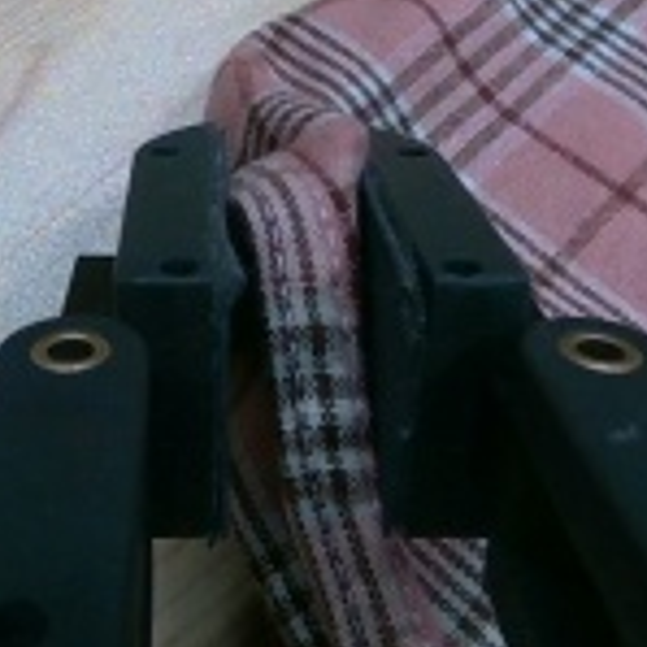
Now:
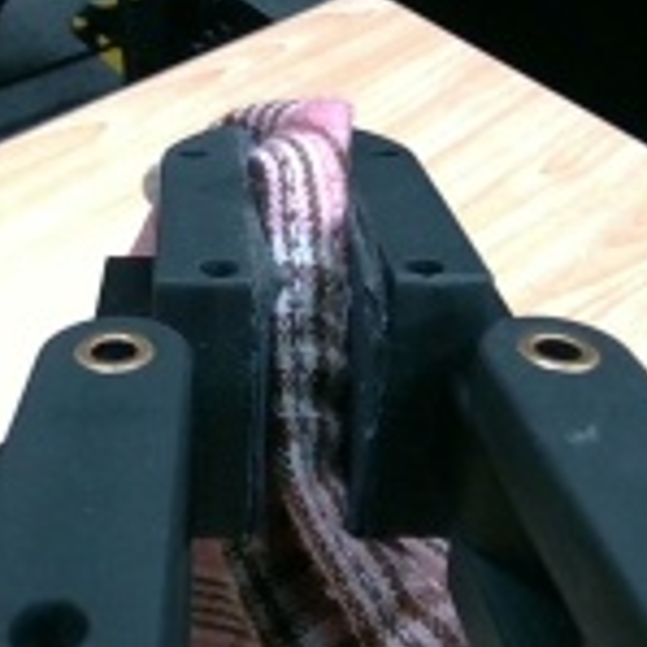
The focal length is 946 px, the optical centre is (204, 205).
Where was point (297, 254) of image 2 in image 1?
moved
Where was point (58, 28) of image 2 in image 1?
out of view
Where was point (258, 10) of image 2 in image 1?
out of view
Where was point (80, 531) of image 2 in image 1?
on the gripper
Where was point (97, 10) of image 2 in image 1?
out of view
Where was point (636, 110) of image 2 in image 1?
out of view
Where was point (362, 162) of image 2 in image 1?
on the gripper
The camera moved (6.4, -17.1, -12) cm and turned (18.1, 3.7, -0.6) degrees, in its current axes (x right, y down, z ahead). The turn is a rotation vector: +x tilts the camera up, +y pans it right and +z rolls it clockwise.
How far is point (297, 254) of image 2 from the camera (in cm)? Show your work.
Match in image 1: it moved, so can't triangulate
Depth ≈ 9.3 cm
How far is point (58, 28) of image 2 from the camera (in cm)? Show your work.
Match in image 1: out of view, so can't triangulate
Depth ≈ 174.7 cm
